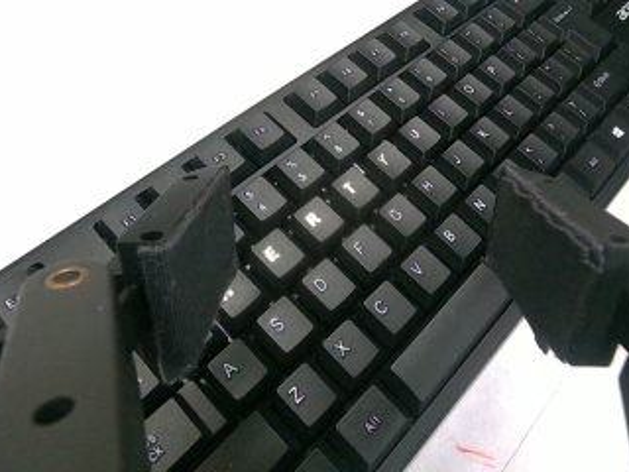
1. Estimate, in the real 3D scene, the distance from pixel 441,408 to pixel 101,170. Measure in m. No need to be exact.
0.15
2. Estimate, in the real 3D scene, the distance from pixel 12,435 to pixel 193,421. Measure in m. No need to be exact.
0.08
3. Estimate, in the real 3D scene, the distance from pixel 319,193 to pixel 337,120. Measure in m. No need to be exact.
0.03
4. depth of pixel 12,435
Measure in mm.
49
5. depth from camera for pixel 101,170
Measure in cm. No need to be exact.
17
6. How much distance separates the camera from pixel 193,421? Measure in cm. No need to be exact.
12
